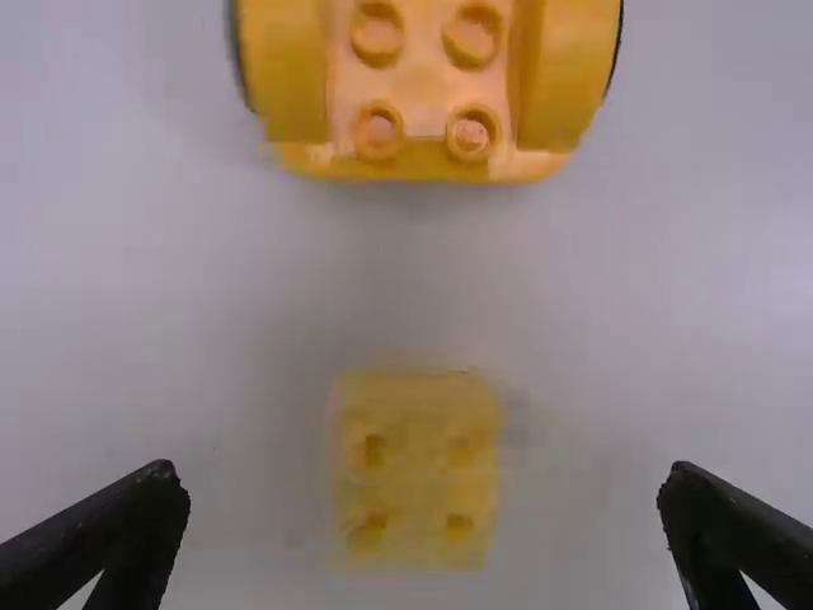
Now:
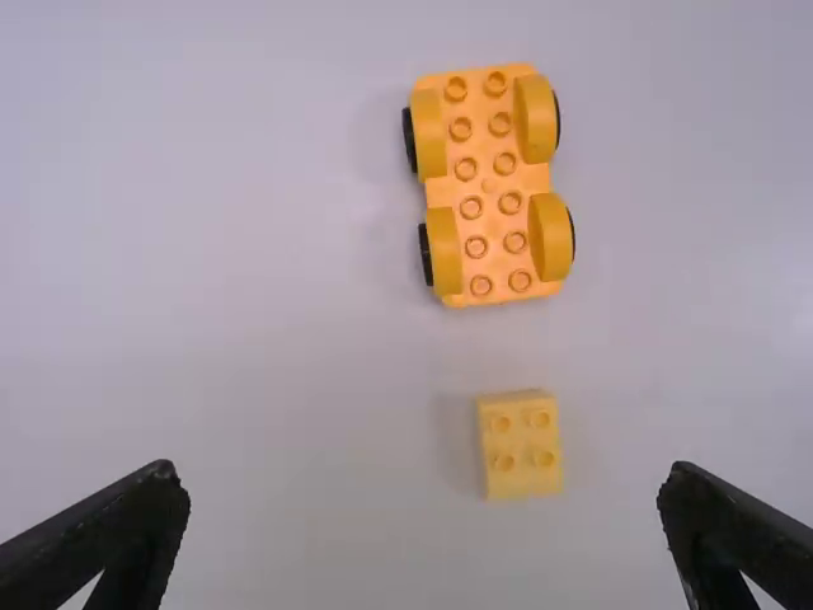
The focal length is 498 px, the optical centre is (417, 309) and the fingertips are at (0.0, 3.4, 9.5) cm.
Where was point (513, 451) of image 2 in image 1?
[398, 500]
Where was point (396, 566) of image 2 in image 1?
out of view
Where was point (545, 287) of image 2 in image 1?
[527, 164]
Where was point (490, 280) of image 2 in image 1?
[401, 121]
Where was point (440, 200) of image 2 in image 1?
out of view
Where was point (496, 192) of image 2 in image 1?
out of view
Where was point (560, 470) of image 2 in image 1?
[488, 536]
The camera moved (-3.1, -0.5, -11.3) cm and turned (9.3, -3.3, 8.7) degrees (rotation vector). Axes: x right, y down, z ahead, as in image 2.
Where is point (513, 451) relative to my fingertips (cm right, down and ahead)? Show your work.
Same point in image 1: (398, 500)
Lens distortion: small
Corrected for the turn = (398, 500) rotated by (-9.3, 3.3, -8.7) degrees = (464, 598)
Parallax in y = 598 − 451 = 147 px
Pixels from centre = 598 − 309 = 289 px
Depth = (focal length × move down − pixels from centre × move ahead) / parallax = (498 × (-0.5) − 289 × (-11.3)) / 147 = (-249 − (-3265.7)) / 147 = 3016.7 / 147 = 20.5 cm
Right of the camera = (x − centre x) × depth / focal length = (513 − 417) × 20.5 / 498 = 4.0 cm
Down from the camera = (y − centre y) × depth / focal length = (451 − 309) × 20.5 / 498 = 5.8 cm
Offset = (right, down, depth) − fingertips = (4.0, 5.8, 20.5) − (0.0, 3.4, 9.5) = (4.0, 2.4, 11.0) cm
Would closing now pinch that exact spot? no
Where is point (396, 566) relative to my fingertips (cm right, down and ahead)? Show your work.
Same point in image 1: out of view, so can't triangulate
Depth by eye ≈ 22.6 cm
Right of the camera = (x − centre x) × depth / focal length = (396 − 417) × 22.6 / 498 = -1.0 cm
Down from the camera = (y − centre y) × depth / focal length = (566 − 309) × 22.6 / 498 = 11.7 cm
Offset = (right, down, depth) − fingertips = (-1.0, 11.7, 22.6) − (0.0, 3.4, 9.5) = (-1.0, 8.3, 13.1) cm
Would closing now pinch that exact spot? no
